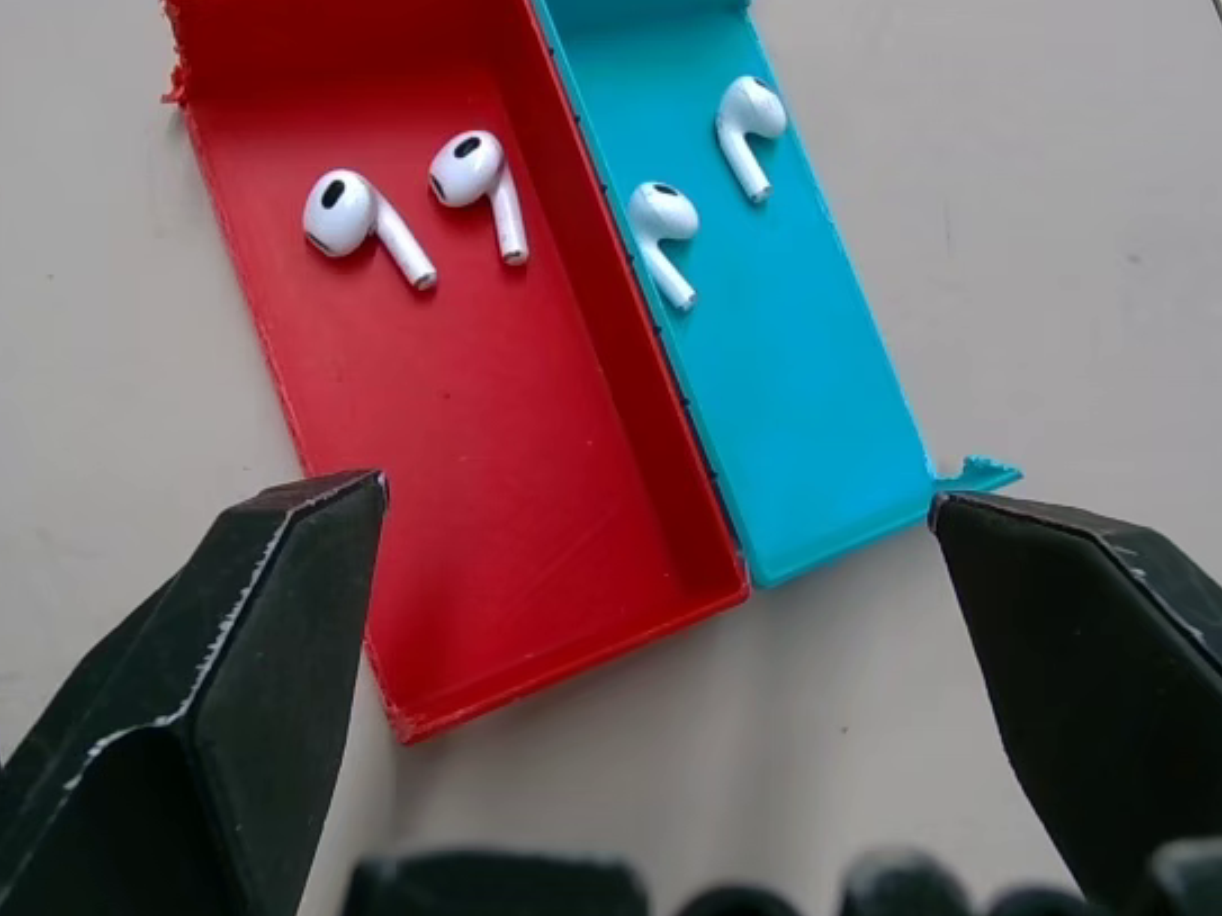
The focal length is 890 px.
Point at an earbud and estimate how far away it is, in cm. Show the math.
Location: (469, 172)
Endpoints: (445, 146), (521, 222)
Size in the image = sqrt((521 - 445)^2 + (222 - 146)^2) = 107 px
Actual size: about 2.4 cm
Distance = focal length * actual size / size in the image = 890 * 2.4 / 107 = 20.0 cm
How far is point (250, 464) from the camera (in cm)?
18.4
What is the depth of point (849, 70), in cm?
25.0
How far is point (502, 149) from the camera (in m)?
0.210
